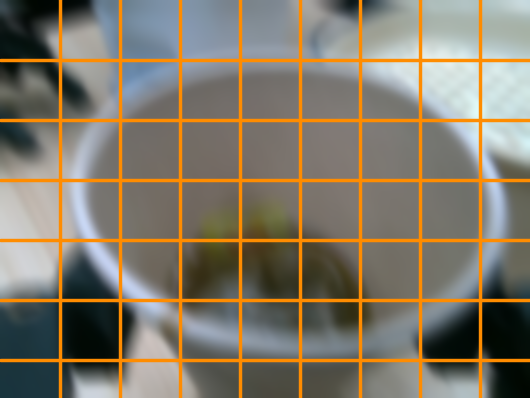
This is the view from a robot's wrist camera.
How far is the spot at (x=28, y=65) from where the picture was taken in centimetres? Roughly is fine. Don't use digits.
Thirty-two centimetres.
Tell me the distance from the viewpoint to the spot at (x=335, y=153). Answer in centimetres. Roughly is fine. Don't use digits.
Eleven centimetres.
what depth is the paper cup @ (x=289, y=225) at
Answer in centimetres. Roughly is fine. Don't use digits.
Fourteen centimetres.
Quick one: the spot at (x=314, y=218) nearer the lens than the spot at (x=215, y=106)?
No.
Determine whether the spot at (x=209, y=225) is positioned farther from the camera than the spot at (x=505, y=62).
No.
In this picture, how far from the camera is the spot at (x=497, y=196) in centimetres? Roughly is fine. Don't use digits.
Seven centimetres.
